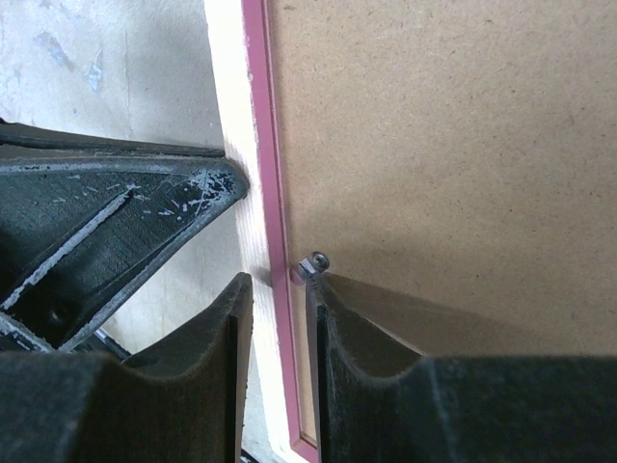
- Of point (479, 163) and the rail at pixel (256, 96), which is a longer way from the camera? Tell me briefly.
- It's the rail at pixel (256, 96).
- Of point (149, 26) and the backing board at pixel (494, 145), which is a longer way from the camera? Tell me briefly.
- It's point (149, 26).
- Of point (433, 189) and point (219, 396), which is a longer way from the camera? Tell me briefly.
- It's point (433, 189).
- Of point (203, 379) and point (343, 22), which is a longer way from the camera? Tell me briefly.
- It's point (343, 22).
- Checking: how far is point (606, 219) from my camera right now? [centimeters] Tell me briefly.
- About 8.9 cm from the camera.
- How distant is the backing board at pixel (494, 145) from the rail at pixel (256, 96)? [centimeters] Tell me briefly.
- roughly 6.8 cm
